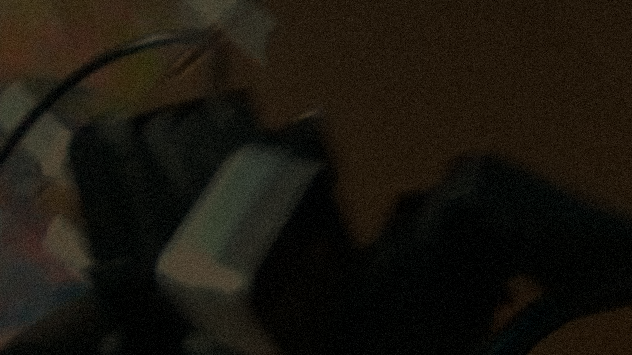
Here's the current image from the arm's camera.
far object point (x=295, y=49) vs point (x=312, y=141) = Point (x=295, y=49)
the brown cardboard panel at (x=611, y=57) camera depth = 0.859 m
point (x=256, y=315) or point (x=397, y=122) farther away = Point (x=397, y=122)
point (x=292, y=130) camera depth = 0.201 m
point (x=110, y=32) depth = 0.925 m
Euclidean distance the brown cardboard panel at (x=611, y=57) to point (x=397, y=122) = 0.251 m
